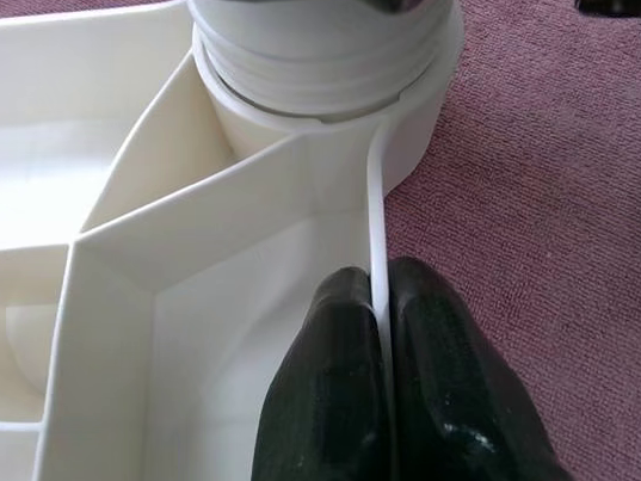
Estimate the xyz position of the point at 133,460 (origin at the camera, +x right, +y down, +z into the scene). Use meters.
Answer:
(-0.048, 0.057, 0.125)

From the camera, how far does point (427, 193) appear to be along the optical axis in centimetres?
14.3

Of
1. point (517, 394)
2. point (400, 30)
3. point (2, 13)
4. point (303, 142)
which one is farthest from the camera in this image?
point (2, 13)

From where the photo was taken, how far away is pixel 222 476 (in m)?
0.123

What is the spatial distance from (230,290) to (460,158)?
0.260ft

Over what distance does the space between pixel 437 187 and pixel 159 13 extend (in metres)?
0.094

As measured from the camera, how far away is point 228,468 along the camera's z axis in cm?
12.3

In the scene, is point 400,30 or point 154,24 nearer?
point 400,30

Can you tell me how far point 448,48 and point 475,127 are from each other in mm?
48

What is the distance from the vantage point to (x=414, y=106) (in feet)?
0.352

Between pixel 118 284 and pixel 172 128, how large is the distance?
4.5 centimetres

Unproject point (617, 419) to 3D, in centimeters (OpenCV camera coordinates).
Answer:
(7.1, 4.3, 11.3)

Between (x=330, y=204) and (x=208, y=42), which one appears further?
(x=330, y=204)

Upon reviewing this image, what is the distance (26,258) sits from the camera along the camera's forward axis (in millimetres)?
133

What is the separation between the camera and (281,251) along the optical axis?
0.462 feet

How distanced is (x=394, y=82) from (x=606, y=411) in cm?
9.3

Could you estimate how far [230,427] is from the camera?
0.127 meters

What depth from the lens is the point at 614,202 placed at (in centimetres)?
13.5

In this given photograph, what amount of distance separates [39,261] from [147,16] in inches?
2.96

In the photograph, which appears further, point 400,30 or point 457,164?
point 457,164

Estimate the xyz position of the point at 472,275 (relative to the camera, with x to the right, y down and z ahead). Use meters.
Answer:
(0.042, 0.009, 0.132)

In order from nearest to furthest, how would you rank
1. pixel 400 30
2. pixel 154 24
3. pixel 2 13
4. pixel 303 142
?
pixel 400 30
pixel 303 142
pixel 154 24
pixel 2 13

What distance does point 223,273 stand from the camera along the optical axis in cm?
14.2
